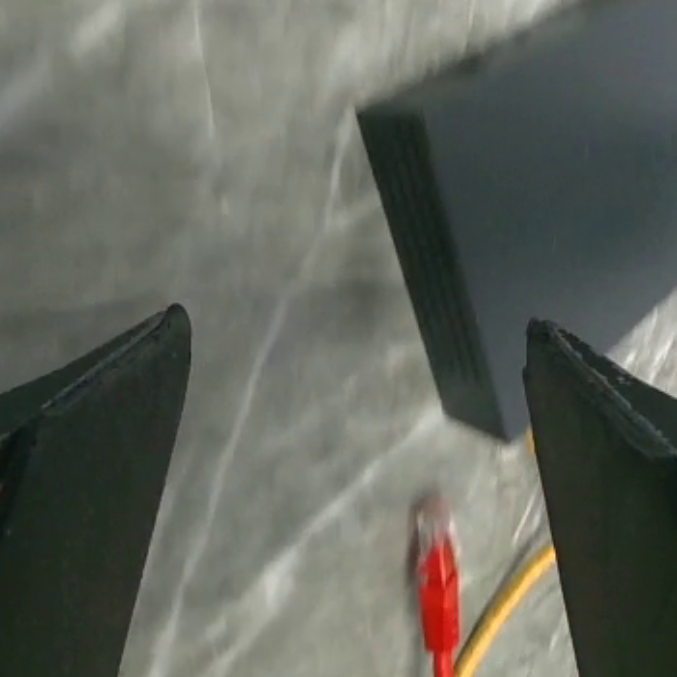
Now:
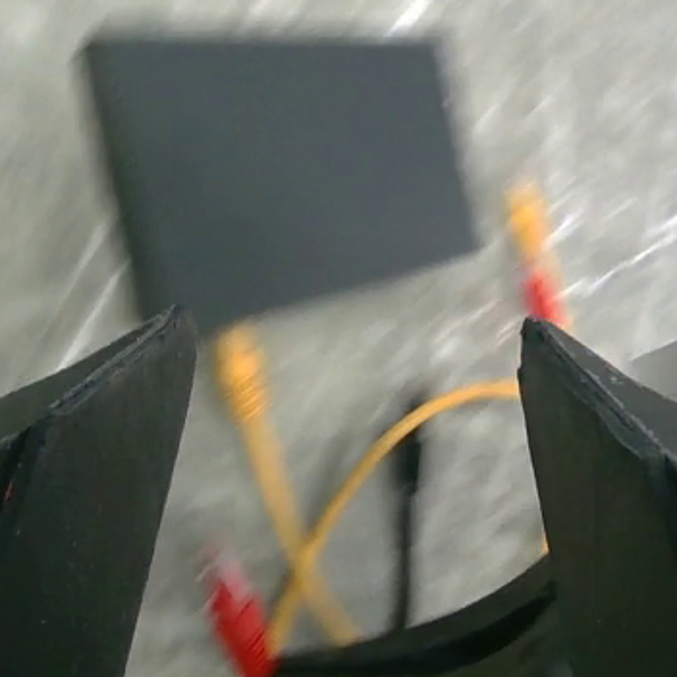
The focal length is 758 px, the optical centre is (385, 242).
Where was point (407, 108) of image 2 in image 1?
[569, 187]
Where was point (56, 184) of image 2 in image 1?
hidden
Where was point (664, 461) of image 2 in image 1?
on the gripper
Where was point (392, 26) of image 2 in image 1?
out of view
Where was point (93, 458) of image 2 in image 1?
on the gripper
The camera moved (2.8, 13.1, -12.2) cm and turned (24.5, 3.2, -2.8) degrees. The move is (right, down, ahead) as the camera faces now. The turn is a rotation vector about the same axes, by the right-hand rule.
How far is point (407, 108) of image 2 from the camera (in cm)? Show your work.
Match in image 1: (569, 187)
Lens distortion: small
Without the rotation = (569, 187) rotated by (-24.5, -3.2, 2.8) degrees = (529, 531)
Shift in y = 531 - 108 = 423 px
Pixels from centre = 531 - 242 = 289 px
Depth = (focal length * move down - pixels from centre * move ahead) / shift = (758 * 13.1 - 289 * (-12.2)) / 423 = (9929.8 - (-3525.8)) / 423 = 13455.6 / 423 = 31.8 cm
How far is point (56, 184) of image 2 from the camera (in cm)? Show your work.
Match in image 1: hidden, so can't triangulate
Depth by eye ≈ 24.1 cm
